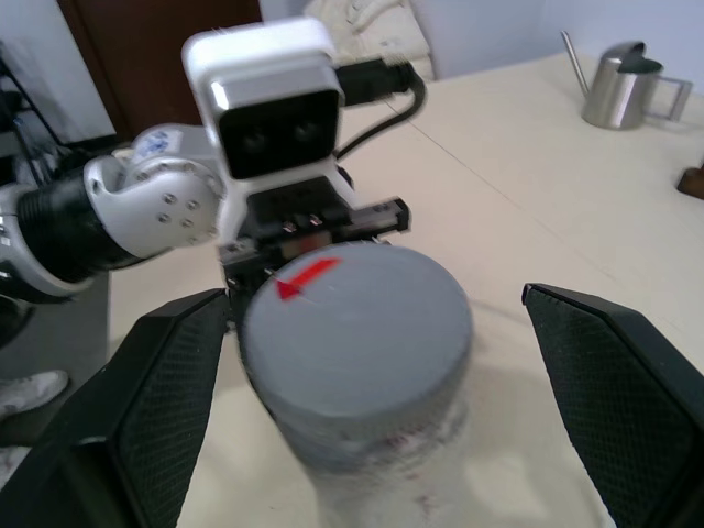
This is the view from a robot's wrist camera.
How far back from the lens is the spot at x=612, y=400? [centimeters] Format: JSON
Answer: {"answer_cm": 7.1}
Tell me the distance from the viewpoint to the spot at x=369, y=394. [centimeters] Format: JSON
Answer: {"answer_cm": 8.2}
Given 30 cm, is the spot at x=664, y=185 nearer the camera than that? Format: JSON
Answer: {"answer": false}
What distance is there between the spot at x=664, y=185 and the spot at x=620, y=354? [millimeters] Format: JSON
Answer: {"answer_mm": 483}
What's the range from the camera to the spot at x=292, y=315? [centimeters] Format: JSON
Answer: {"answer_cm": 9.6}
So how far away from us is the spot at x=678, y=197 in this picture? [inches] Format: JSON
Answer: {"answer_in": 16.9}
